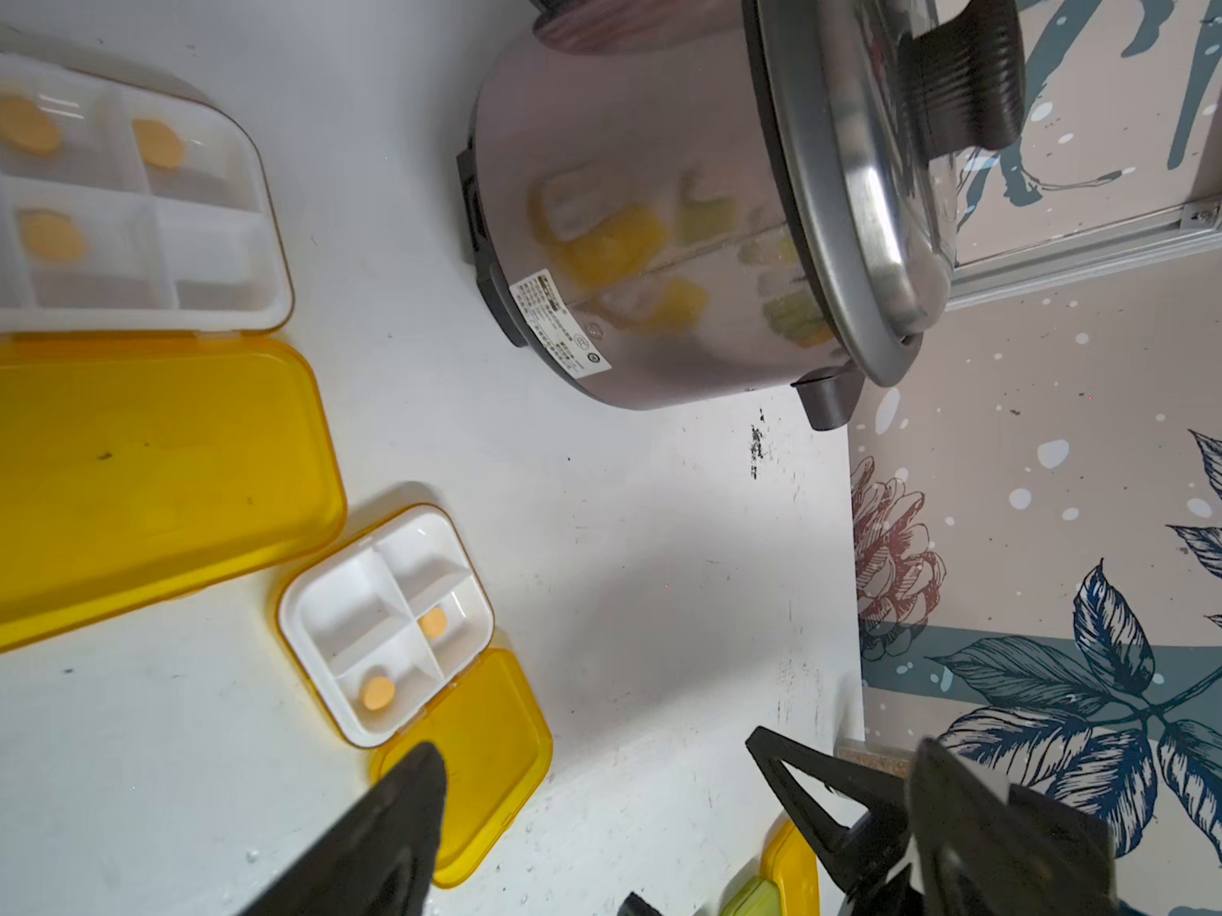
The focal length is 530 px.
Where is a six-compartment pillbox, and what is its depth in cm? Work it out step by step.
Location: (83, 188)
Edge pixels: (132, 87), (132, 607)
Apparent span = 607 − 87 = 520 px
Real span ≈ 14.0 cm
Depth = focal length × real span ÷ apparent span = 530 × 14.0 ÷ 520 = 14.3 cm
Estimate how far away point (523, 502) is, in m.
0.275
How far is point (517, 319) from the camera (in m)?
0.241
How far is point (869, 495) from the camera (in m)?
0.770
